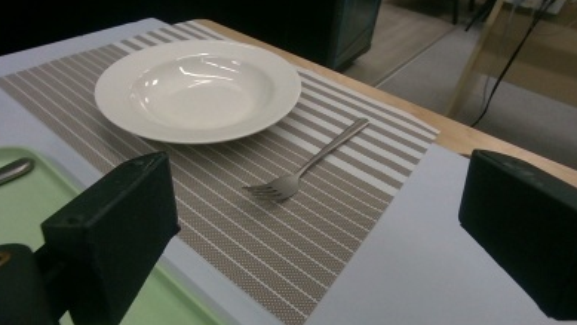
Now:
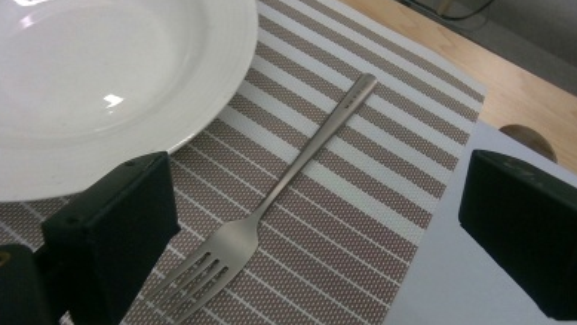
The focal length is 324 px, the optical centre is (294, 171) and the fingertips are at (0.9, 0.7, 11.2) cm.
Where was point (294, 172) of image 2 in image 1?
[318, 158]
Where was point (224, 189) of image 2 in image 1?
[277, 162]
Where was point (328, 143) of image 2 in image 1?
[339, 147]
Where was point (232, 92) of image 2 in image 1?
[281, 117]
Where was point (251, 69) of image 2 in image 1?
[294, 114]
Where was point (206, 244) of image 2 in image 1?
[268, 184]
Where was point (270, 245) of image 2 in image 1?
[306, 189]
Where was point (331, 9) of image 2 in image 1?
[344, 91]
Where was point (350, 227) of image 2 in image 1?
[353, 185]
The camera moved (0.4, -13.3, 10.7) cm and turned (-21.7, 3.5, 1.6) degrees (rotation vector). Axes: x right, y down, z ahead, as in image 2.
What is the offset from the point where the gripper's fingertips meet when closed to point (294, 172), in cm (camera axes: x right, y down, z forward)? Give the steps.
In image 1: (318, 158)
Lens distortion: small
With the camera's turn undone = (318, 158) rotated by (21.7, -3.5, -1.6) degrees = (297, 26)
Shift in y = 26 - 172 = -146 px
Pixels from centre = 26 - 171 = -145 px
Depth = (focal length * move down - pixels from centre * move ahead) / shift = (324 * (-13.3) - (-145) * 10.7) / (-146) = (-4309.2 - (-1551.5)) / (-146) = -2757.7 / (-146) = 18.9 cm
Right of the camera = (x - centre x) * depth / focal length = (294 - 294) * 18.9 / 324 = 0.0 cm
Down from the camera = (y - centre y) * depth / focal length = (172 - 171) * 18.9 / 324 = 0.1 cm
Offset = (right, down, depth) - fingertips = (0.0, 0.1, 18.9) - (0.9, 0.7, 11.2) = (-0.9, -0.6, 7.7) cm
Between the fingers? no
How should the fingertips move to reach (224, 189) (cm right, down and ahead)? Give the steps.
In image 1: (277, 162)
Lens distortion: small
With the camera's turn undone = (277, 162) rotated by (21.7, -3.5, -1.6) degrees = (252, 32)
Shift in y = 32 - 189 = -157 px
Pixels from centre = 32 - 171 = -139 px
Depth = (focal length * move down - pixels from centre * move ahead) / shift = (324 * (-13.3) - (-139) * 10.7) / (-157) = (-4309.2 - (-1487.3)) / (-157) = -2821.9 / (-157) = 18.0 cm
Right of the camera = (x - centre x) * depth / focal length = (224 - 294) * 18.0 / 324 = -3.9 cm
Down from the camera = (y - centre y) * depth / focal length = (189 - 171) * 18.0 / 324 = 1.0 cm
Offset = (right, down, depth) - fingertips = (-3.9, 1.0, 18.0) - (0.9, 0.7, 11.2) = (-4.8, 0.3, 6.8) cm
Between the fingers? no
